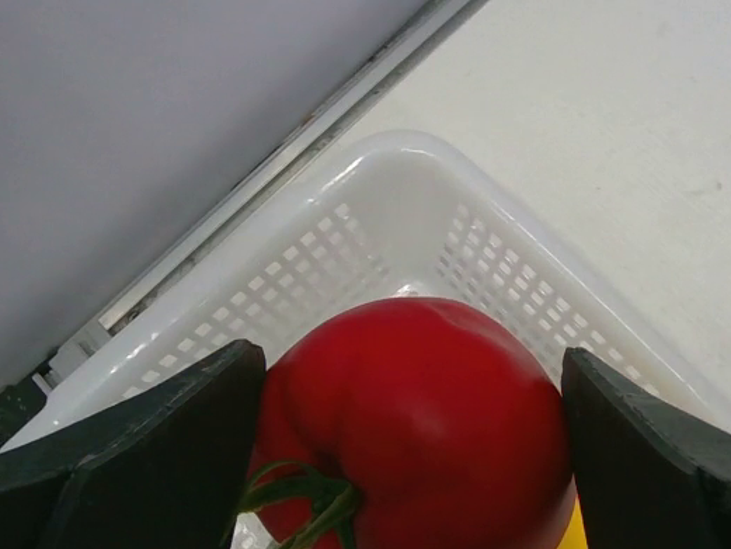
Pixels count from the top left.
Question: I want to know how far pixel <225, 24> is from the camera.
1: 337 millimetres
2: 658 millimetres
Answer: 1

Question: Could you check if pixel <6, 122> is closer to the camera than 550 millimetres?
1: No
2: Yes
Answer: 2

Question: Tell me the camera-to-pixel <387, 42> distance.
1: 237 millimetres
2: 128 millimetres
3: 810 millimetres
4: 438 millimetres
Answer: 4

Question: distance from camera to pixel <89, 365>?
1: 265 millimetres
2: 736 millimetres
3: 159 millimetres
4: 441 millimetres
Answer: 1

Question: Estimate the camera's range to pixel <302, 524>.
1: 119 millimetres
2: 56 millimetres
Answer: 1

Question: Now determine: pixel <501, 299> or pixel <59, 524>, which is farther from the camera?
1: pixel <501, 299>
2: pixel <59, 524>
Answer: 1

